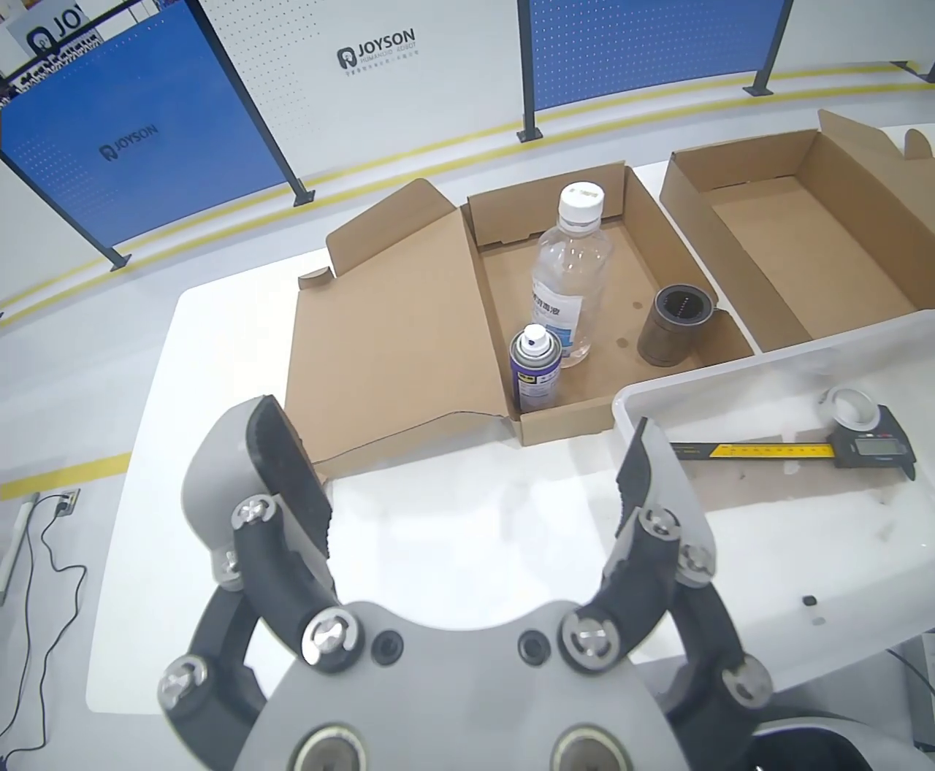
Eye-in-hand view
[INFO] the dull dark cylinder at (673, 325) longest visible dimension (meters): 0.08
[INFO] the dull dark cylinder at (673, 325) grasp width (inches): 2
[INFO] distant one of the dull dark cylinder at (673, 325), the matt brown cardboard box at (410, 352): matt brown cardboard box
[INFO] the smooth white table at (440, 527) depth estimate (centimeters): 34
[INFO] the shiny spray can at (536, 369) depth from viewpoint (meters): 0.29
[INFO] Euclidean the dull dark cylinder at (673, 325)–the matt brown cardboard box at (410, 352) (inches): 10
